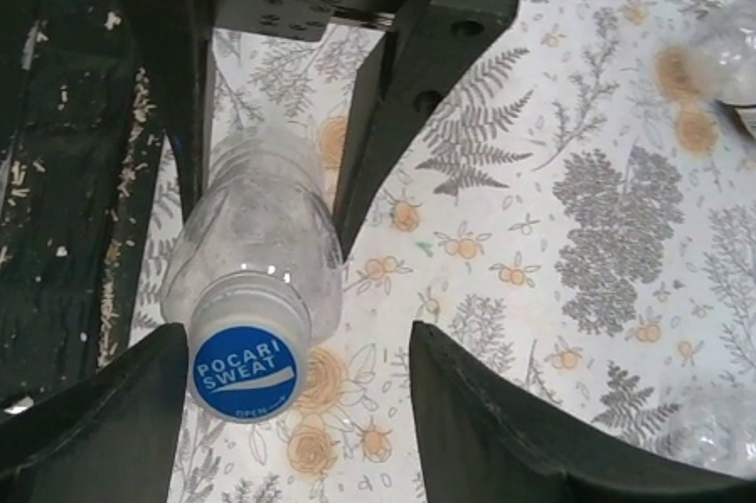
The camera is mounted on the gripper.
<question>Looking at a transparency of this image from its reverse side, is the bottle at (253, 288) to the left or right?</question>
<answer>Right.</answer>
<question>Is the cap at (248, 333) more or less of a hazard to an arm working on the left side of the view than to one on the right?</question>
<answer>More.</answer>
